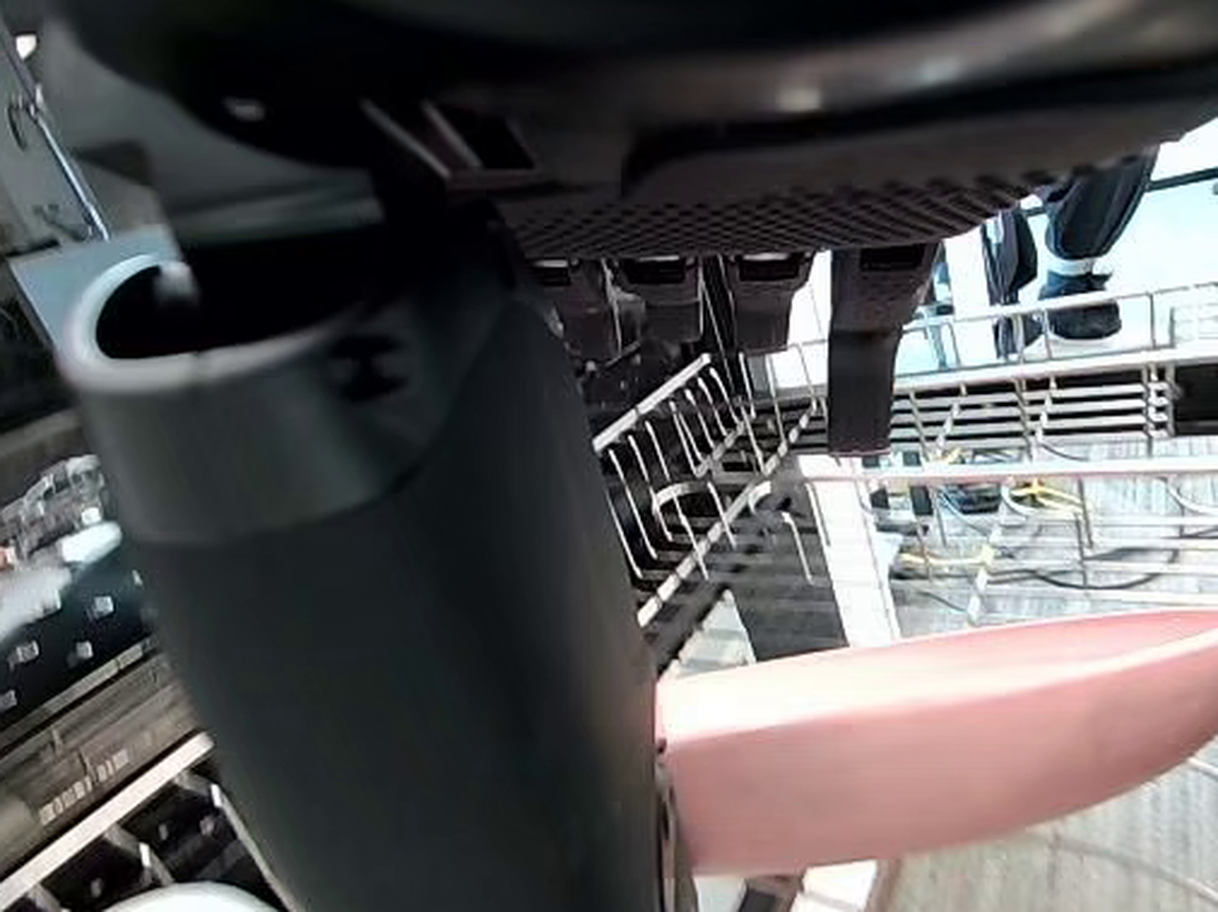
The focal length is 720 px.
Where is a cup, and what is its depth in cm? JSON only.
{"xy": [966, 735], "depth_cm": 10.5}
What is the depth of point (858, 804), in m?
0.108
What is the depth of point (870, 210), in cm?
7.5
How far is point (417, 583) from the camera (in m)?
0.051
